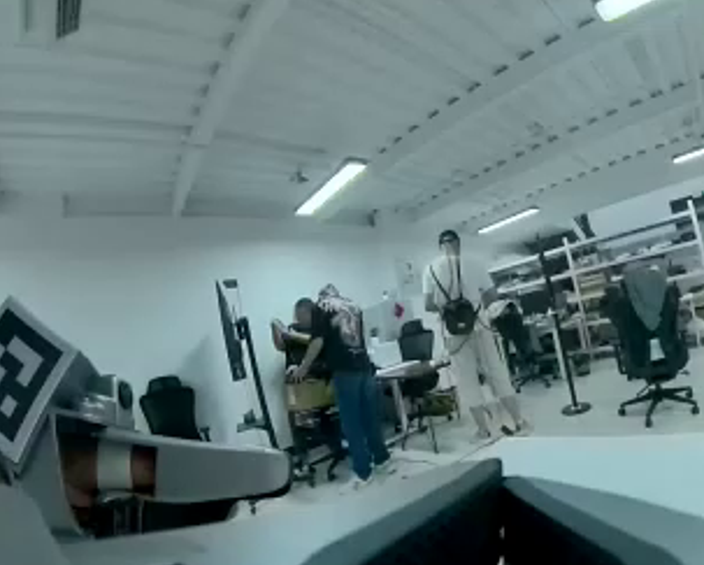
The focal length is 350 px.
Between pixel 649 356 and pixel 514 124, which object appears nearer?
pixel 649 356

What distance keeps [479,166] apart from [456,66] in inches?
74.11

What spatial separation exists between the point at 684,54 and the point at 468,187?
9.750ft

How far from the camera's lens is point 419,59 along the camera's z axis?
86.99 inches

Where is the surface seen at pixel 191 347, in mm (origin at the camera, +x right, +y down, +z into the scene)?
(-1653, 629, 3711)

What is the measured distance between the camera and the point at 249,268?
4209mm

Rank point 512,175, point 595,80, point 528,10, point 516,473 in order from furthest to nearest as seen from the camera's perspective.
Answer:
point 512,175
point 595,80
point 528,10
point 516,473

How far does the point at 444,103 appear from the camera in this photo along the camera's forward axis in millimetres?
2712

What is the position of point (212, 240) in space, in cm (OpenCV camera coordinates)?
(-155.9, -45.6, 411.0)

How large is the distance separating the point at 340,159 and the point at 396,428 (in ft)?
9.571

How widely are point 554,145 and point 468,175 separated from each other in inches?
46.50

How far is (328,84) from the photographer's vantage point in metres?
2.465

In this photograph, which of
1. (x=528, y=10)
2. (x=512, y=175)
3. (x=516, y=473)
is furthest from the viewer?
(x=512, y=175)

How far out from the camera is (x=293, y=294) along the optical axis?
4.344 metres

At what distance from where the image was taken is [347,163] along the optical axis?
9.432 ft

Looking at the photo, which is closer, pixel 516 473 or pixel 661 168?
pixel 516 473

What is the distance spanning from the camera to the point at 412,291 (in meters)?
5.009

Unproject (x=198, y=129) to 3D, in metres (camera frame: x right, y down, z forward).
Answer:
(-1.143, -1.060, 2.533)

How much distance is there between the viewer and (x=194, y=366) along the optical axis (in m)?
3.670

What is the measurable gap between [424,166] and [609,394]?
3.202 meters

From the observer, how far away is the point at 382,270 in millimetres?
4951

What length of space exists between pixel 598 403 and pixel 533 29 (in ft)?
10.353

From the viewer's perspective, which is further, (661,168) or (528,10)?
(661,168)
